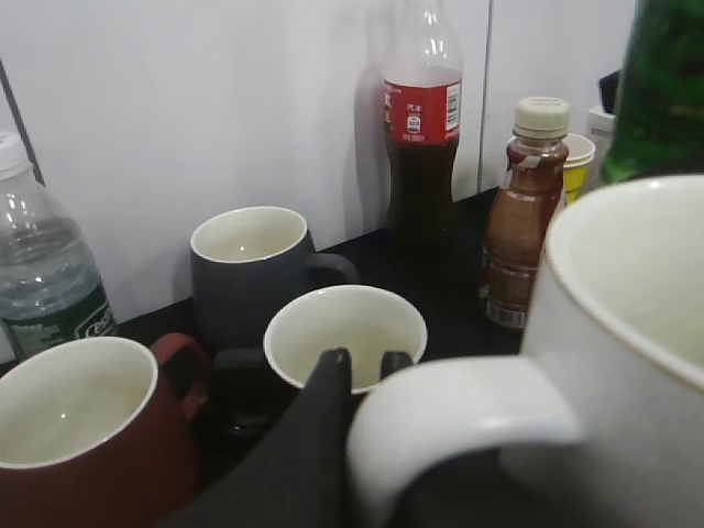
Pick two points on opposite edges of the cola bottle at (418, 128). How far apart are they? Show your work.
Actual span ≈ 5.7 cm
Edge pixels: (385, 128), (459, 128)
Span in the image = 459 - 385 = 74 px
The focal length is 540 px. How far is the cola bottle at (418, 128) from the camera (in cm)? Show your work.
Distance from the camera = focal length × actual span / span in the image = 540 × 5.7 / 74 = 41.6 cm
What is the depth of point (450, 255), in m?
0.470
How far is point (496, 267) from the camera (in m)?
0.363
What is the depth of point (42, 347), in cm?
30.1
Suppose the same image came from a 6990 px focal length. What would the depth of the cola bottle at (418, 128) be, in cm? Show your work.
Distance from the camera = focal length × actual span / span in the image = 6990 × 5.7 / 74 = 538.4 cm
